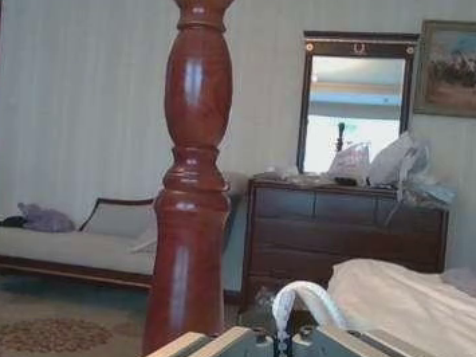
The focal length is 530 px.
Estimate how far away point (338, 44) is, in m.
3.447
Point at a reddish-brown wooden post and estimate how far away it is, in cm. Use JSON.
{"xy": [184, 305], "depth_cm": 59.6}
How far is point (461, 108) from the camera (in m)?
3.356
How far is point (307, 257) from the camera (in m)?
3.084
